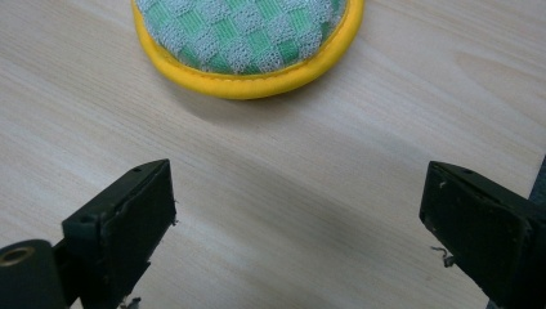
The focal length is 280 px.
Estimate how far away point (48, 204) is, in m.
0.141
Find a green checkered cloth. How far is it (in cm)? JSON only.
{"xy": [228, 36], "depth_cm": 12.0}
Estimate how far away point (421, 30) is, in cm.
14.8
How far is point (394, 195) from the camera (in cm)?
13.5
